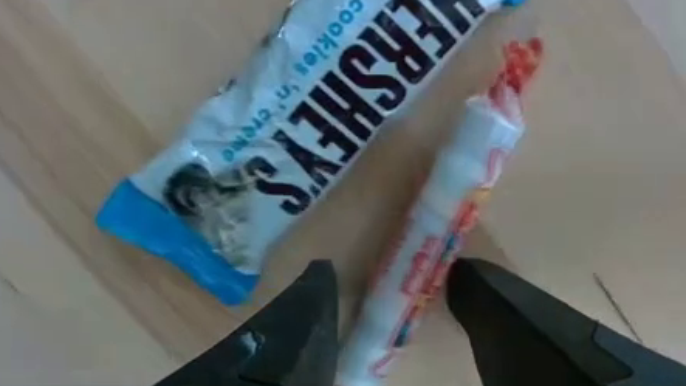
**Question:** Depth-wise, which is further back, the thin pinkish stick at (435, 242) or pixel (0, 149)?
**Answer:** Pixel (0, 149)

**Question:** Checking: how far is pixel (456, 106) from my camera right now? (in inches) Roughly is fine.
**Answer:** 4in

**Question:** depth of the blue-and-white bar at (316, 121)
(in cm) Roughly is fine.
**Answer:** 9cm

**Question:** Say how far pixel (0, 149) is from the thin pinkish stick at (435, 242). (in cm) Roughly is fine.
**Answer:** 10cm

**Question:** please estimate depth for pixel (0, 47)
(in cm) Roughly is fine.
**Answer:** 11cm

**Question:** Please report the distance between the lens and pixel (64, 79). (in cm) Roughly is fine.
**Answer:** 11cm

